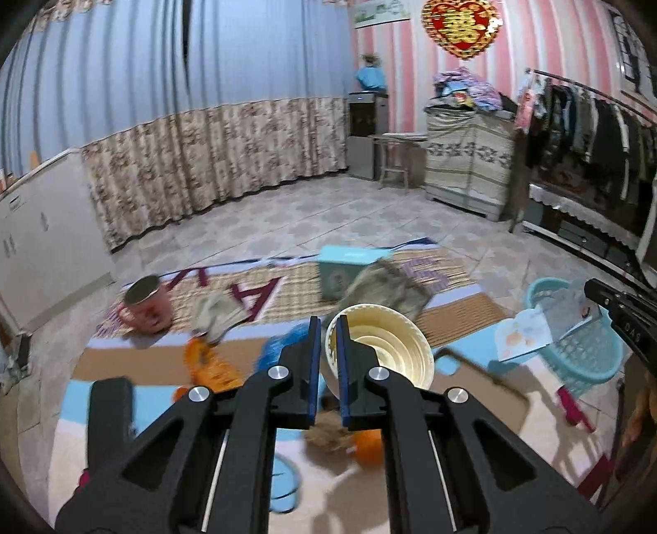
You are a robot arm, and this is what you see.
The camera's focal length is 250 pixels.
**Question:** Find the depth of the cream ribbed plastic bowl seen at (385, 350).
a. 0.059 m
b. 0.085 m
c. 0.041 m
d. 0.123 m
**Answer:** d.

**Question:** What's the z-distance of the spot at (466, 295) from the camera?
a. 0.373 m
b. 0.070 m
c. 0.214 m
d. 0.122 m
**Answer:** a.

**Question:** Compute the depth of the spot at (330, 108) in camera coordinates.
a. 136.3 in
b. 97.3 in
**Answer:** b.

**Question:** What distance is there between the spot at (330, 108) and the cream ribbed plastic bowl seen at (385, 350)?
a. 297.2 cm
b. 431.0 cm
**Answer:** a.

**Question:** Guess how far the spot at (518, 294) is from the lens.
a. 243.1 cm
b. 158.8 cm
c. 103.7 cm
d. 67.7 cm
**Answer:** c.

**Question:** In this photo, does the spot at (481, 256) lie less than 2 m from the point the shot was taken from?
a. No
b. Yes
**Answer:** b.

